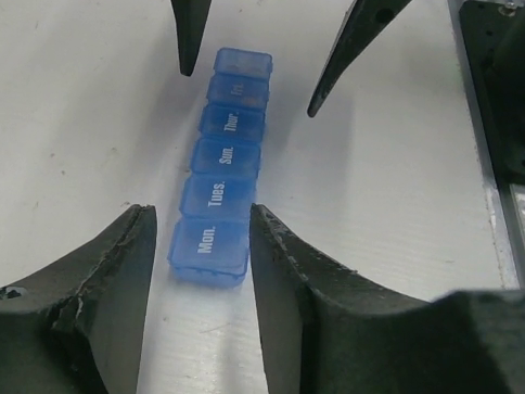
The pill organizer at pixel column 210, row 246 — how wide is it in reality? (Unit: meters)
The pill organizer at pixel column 210, row 246: about 0.039 m.

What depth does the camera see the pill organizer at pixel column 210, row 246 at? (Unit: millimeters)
Looks like 210 mm.

